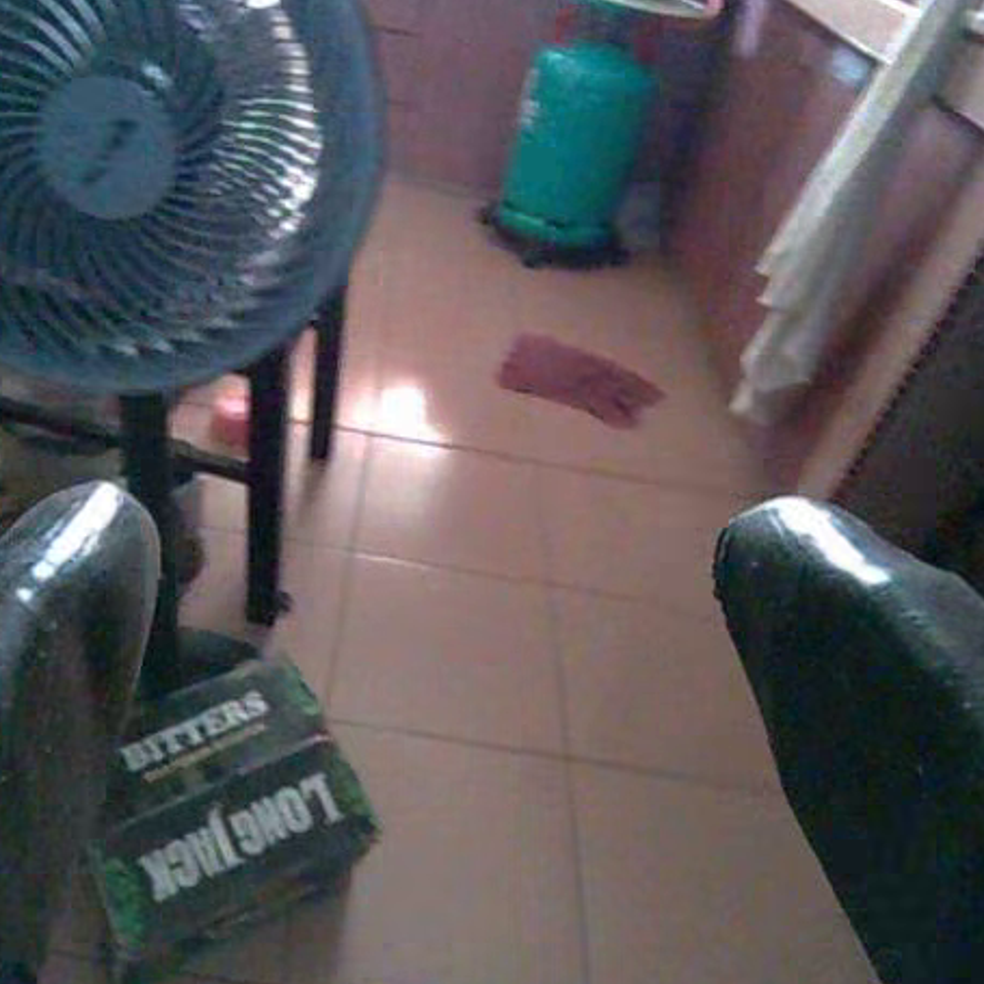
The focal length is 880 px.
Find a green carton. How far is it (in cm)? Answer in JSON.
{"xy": [236, 816], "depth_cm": 72.7}
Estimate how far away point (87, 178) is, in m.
0.393
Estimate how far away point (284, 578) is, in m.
1.103
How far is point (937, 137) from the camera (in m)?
1.060
